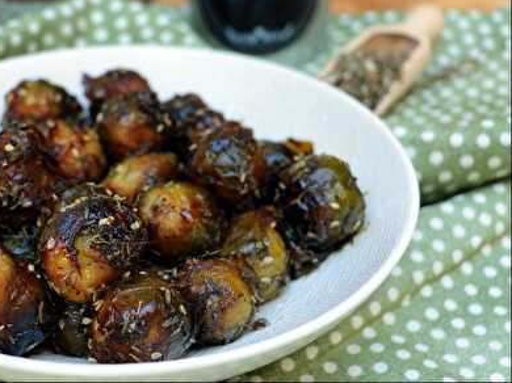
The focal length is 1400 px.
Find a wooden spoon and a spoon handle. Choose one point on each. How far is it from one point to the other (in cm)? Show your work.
Wooden spoon: pixel (394, 47), depth ≈ 62.8 cm
Spoon handle: pixel (424, 21), depth ≈ 63.6 cm
Gap in the image plane ≈ 1.9 cm
Depth gap = 63.6 - 62.8 = 0.8 cm
Total distance = sqrt(gap in the image plane^2 + depth gap^2) = sqrt(1.9^2 + 0.8^2) = 2.1 cm
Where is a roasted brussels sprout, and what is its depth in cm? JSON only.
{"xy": [3, 301], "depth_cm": 43.0}
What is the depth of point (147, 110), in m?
0.50
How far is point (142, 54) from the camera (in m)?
0.57
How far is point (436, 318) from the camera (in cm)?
51.8
